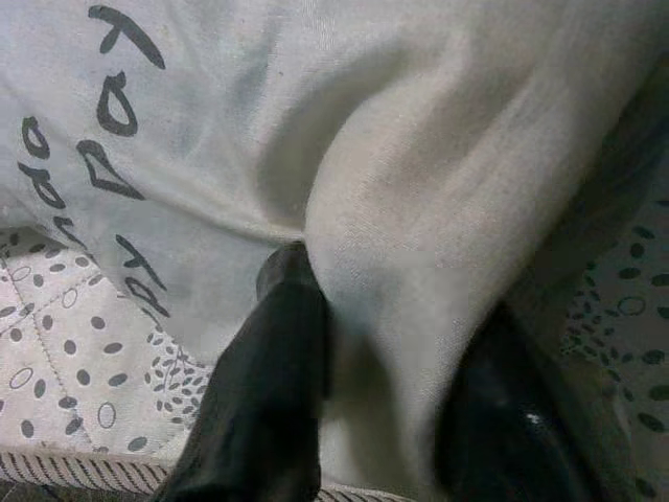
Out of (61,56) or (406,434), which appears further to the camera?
(61,56)

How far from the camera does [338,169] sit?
0.234ft

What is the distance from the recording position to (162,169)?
4.17 inches

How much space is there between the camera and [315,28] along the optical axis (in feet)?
0.223

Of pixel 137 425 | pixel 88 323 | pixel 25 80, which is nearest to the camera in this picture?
pixel 25 80

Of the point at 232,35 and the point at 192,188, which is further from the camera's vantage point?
the point at 192,188

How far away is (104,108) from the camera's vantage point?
0.109 metres

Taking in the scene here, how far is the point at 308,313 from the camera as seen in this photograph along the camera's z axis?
7.0 cm

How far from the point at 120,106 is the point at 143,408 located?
0.472ft

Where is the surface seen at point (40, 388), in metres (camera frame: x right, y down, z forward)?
(-0.144, 0.069, 0.206)

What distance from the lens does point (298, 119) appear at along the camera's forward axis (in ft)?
0.246

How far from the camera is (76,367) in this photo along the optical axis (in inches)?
8.20

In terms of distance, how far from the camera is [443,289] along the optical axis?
60mm

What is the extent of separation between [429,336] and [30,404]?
0.726 feet

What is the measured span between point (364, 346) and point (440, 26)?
5.1 cm

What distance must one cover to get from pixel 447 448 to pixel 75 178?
4.93 inches

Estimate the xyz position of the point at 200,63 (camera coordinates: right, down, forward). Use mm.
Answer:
(-28, -37, 86)

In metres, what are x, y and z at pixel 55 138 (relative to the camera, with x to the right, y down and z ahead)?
(-0.082, -0.031, 0.123)

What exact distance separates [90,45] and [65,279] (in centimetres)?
17.0

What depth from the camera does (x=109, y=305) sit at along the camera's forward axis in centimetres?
22.1

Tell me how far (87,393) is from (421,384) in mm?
195

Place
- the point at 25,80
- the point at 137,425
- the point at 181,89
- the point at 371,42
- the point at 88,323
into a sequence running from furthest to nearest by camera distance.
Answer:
1. the point at 88,323
2. the point at 137,425
3. the point at 25,80
4. the point at 181,89
5. the point at 371,42

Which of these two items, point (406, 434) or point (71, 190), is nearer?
point (406, 434)
